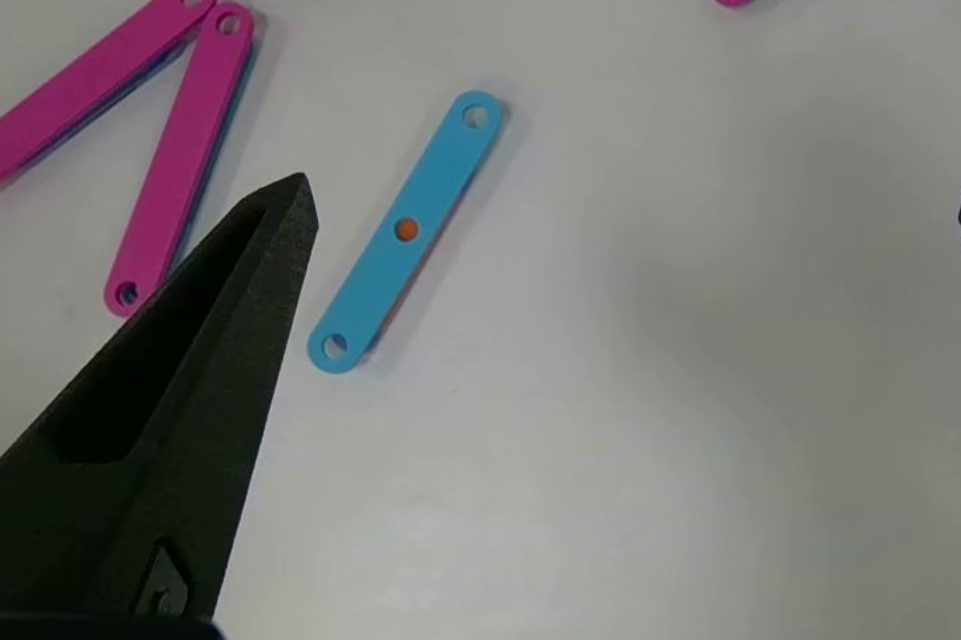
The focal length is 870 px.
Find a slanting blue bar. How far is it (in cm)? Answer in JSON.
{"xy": [344, 337], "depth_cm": 32.3}
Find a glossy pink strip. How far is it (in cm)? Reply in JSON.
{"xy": [107, 68], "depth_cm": 34.1}
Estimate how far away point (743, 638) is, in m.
0.303
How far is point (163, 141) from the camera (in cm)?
33.5
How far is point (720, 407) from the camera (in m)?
0.317
